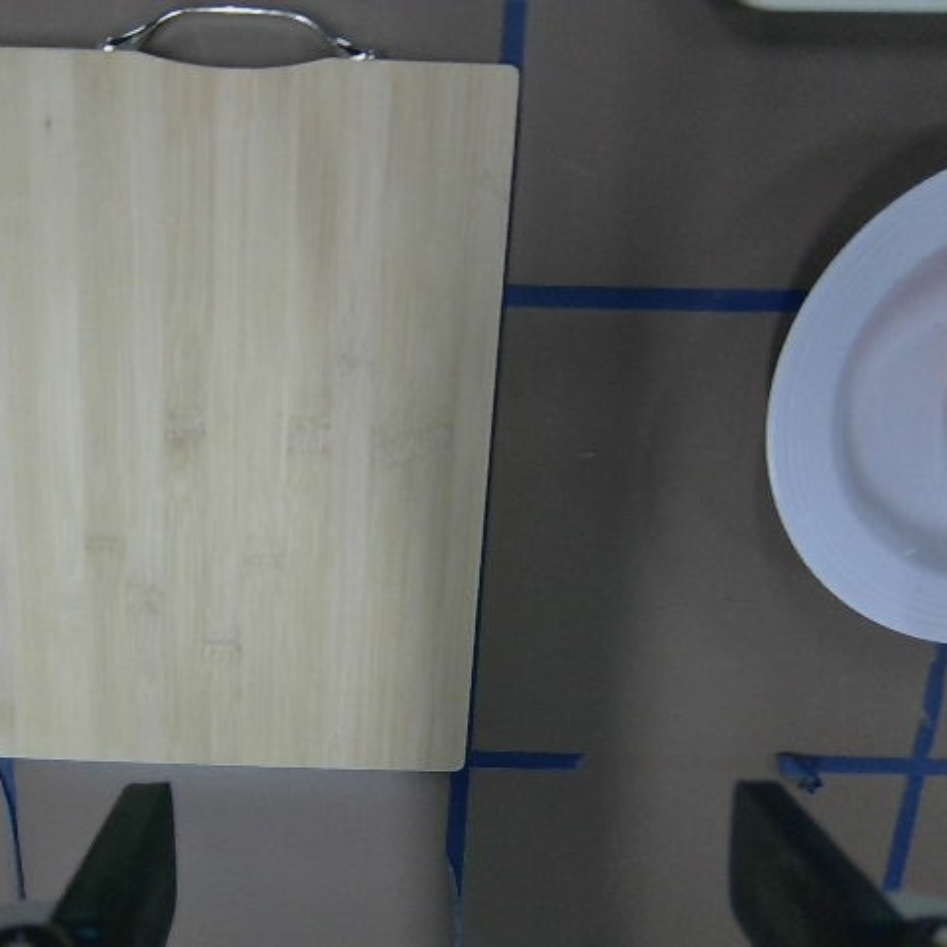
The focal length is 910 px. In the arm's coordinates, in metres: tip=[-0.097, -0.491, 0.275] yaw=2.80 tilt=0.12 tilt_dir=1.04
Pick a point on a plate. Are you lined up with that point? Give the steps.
Plate: pixel (884, 462)
Where the gripper would land: (417, 467)
Offset right in the image ≈ 0.219 m
Offset up in the image ≈ -0.003 m
Image right, in the arm's axes = (cos(yaw), sin(yaw)) = (cos(2.80), sin(2.80)) = (-0.942, 0.335)
Image up, in the arm's axes = (-sin(yaw), cos(yaw)) = (-0.335, -0.942)
Move = offset right × image right + offset up × image up = 0.219 × (-0.942, 0.335) + (-0.003) × (-0.335, -0.942) = (-0.205, 0.076) m
Target = tip + move = (-0.097, -0.491) + (-0.205, 0.076) = (-0.302, -0.415) m
Length of the move = √((-0.205)² + 0.076²) = 0.219 m
Lined up (within 0.02 m)? 0.219 ≥ 0.02, so no
